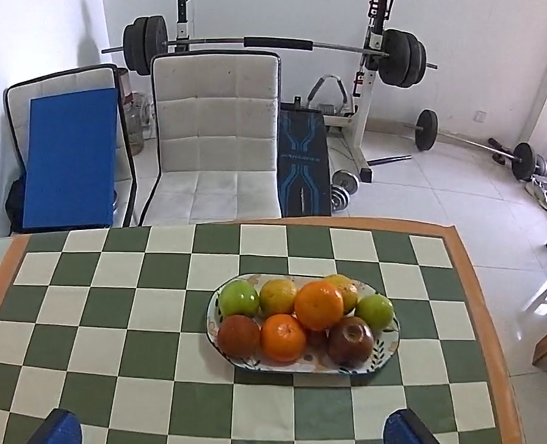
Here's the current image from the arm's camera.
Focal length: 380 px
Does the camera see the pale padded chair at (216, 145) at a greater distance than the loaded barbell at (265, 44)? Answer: no
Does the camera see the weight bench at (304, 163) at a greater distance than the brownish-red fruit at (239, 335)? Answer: yes
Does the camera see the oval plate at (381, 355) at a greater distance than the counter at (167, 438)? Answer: yes
